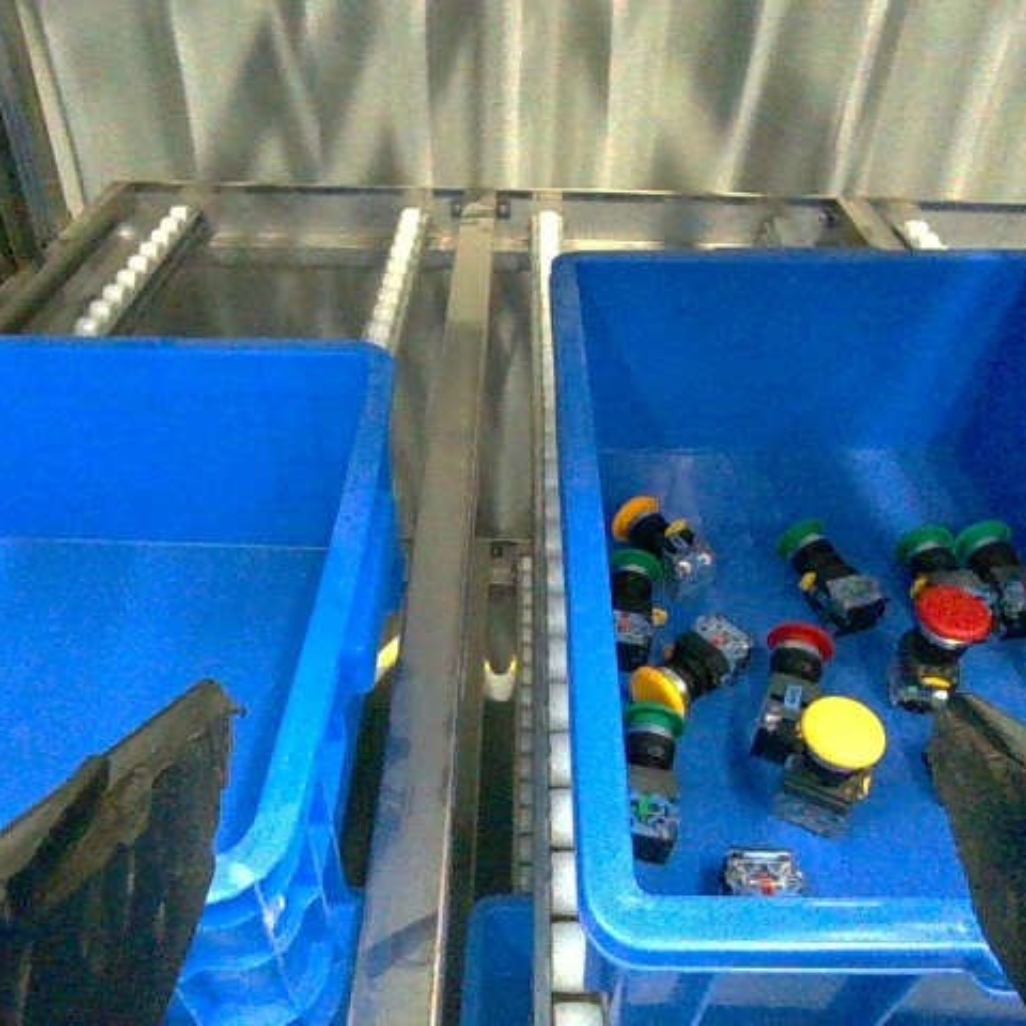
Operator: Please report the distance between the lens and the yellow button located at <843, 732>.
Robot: 42.0 centimeters from the camera.
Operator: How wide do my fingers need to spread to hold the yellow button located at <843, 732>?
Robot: 4.1 centimeters wide.
